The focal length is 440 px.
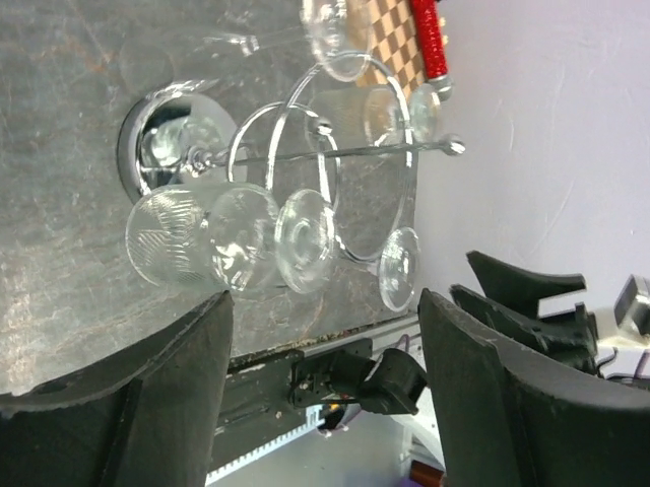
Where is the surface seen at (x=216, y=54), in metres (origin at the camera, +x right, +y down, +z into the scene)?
(-0.120, -0.211, 0.490)

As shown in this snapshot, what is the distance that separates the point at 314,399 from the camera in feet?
2.127

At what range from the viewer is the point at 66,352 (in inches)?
15.39

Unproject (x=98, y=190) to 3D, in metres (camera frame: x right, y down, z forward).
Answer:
(-0.207, -0.049, 0.403)

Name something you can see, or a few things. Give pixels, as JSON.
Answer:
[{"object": "hanging glasses", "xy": [199, 238]}]

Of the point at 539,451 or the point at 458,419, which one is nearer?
the point at 539,451

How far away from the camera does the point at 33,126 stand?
0.359 metres

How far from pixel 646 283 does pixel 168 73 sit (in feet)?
1.644

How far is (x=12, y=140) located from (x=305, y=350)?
43.9 cm

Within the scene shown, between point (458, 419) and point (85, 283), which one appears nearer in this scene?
point (458, 419)

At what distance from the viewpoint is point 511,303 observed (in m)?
0.479

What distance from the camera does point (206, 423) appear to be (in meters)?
0.115

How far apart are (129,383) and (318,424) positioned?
66.2 cm

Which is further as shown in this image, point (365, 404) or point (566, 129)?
point (566, 129)

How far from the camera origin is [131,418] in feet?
0.238

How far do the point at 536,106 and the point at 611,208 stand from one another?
0.734 ft

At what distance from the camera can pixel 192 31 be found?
464 millimetres

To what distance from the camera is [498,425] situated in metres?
0.081
